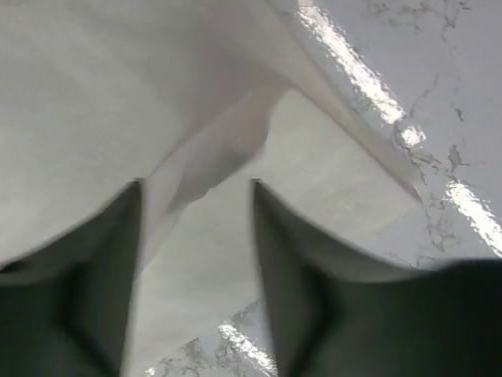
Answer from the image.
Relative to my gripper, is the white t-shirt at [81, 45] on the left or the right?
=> left
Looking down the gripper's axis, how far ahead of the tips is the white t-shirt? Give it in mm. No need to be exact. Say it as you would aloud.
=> sixty-five millimetres
